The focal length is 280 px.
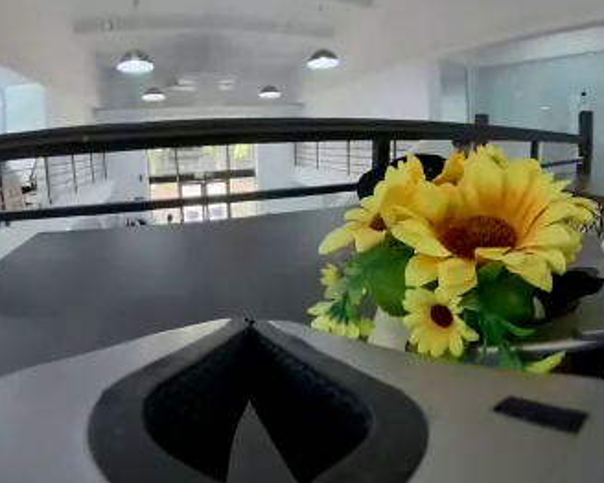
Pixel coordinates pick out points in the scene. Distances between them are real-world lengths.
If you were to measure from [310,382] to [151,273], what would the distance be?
1.305 feet

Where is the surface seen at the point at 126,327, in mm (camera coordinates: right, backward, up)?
(-194, -280, -106)

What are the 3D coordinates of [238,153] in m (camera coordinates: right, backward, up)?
(-1.292, -5.454, 1.801)

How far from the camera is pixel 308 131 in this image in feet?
2.663

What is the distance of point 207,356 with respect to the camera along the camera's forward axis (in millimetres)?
85

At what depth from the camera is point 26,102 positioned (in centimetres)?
270.0

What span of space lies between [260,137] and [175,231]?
0.367 metres

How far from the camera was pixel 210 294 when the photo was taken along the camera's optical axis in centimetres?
36.7

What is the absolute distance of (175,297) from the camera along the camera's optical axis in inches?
13.87

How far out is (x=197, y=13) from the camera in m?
3.278

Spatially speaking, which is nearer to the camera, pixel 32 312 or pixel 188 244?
pixel 32 312

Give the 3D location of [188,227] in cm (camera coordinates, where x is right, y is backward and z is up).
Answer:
(-26.9, -63.4, 2.7)

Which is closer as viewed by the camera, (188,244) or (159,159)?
(188,244)

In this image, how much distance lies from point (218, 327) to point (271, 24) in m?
5.276

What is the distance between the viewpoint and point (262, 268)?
453 mm

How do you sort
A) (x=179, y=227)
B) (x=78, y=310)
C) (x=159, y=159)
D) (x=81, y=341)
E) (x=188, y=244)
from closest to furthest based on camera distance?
(x=81, y=341)
(x=78, y=310)
(x=188, y=244)
(x=179, y=227)
(x=159, y=159)

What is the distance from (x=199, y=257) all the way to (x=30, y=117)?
5031 millimetres

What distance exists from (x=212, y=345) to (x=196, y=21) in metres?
5.096

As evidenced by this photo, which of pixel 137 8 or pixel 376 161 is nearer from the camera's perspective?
pixel 376 161

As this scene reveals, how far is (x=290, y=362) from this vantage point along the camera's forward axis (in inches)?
3.66

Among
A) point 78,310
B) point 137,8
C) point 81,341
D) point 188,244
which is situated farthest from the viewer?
point 137,8

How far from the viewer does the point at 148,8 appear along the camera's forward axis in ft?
9.306

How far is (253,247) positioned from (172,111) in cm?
562.2
